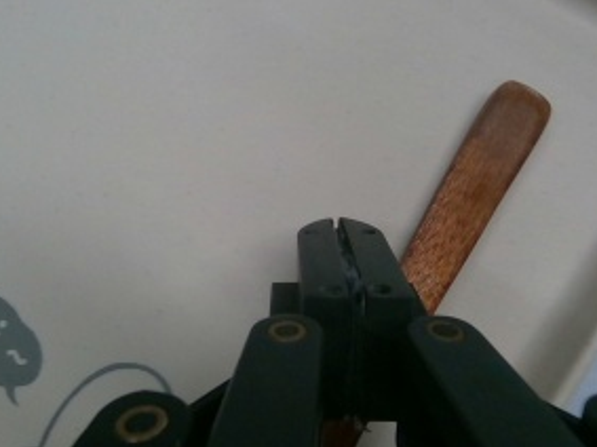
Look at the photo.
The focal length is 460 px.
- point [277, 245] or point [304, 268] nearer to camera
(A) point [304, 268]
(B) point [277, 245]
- A
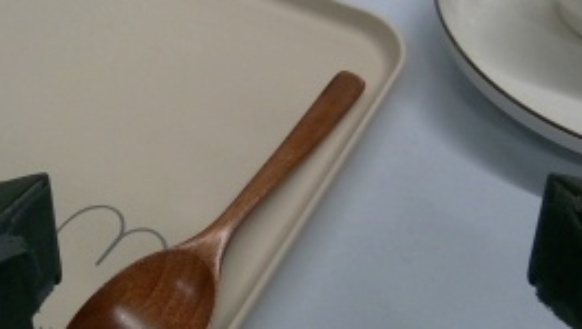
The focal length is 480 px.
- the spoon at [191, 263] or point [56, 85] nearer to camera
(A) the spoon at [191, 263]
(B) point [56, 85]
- A
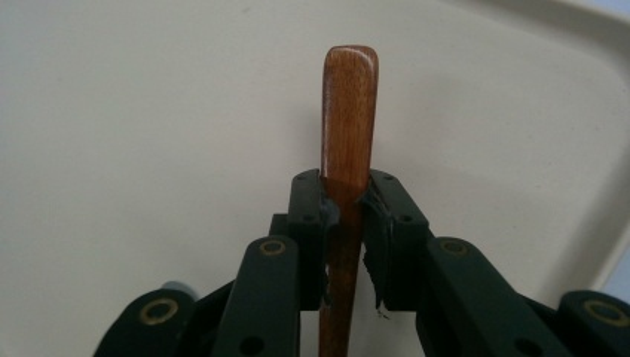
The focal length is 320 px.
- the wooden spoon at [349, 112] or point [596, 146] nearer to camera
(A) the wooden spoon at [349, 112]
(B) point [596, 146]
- A
